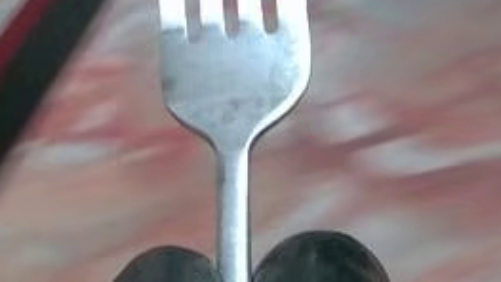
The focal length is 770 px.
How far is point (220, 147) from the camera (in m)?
0.112
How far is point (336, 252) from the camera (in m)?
0.094
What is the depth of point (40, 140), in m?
0.325
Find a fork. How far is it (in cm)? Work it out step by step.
Location: (229, 84)
Opposite edges: (165, 100), (301, 92)
Span in the image = √((301 - 165)² + (100 - 92)²) = 136 px
Physical span ≈ 2.1 cm
Depth = focal length · physical span / span in the image = 770 · 2.1 / 136 = 11.9 cm
